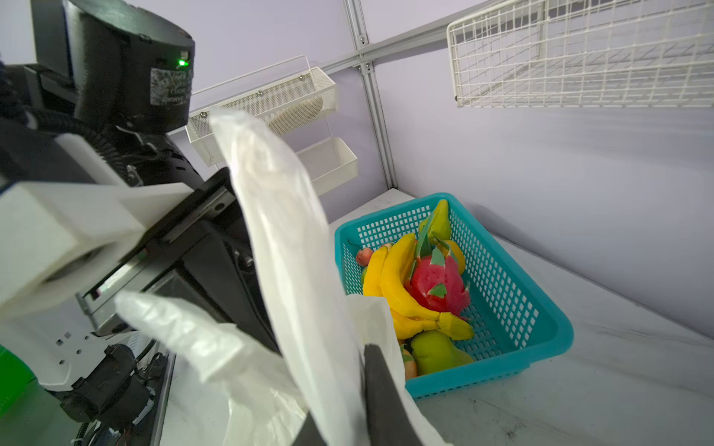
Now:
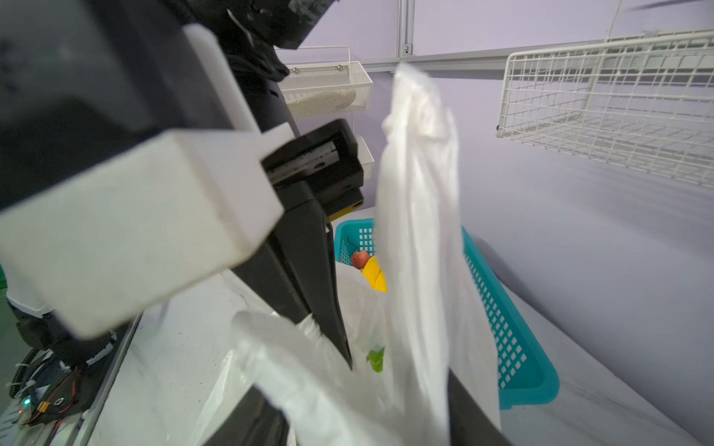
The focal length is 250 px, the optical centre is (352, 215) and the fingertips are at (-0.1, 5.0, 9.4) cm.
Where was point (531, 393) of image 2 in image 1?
[547, 346]
